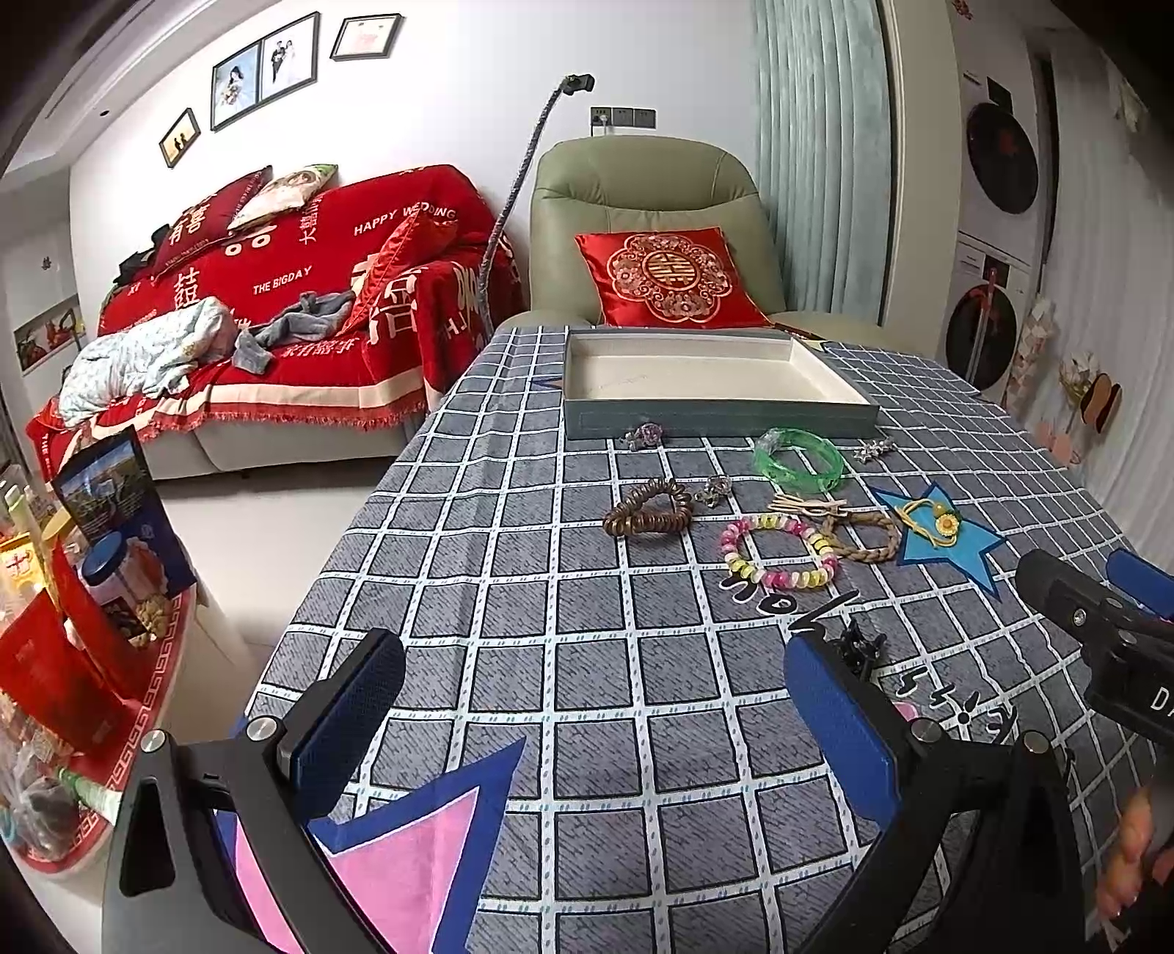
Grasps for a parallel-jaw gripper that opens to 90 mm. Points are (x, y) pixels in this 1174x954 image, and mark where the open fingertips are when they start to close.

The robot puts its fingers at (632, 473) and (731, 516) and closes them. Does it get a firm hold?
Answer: No

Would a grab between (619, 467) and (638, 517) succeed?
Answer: No

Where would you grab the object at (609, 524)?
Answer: [[635, 481], [670, 556]]

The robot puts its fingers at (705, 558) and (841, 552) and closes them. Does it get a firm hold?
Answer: No

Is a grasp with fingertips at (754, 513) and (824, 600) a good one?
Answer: Yes

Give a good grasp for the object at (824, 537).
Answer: [[776, 511], [817, 603]]

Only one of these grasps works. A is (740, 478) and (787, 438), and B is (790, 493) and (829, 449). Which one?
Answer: B

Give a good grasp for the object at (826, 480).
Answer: [[744, 448], [850, 478]]

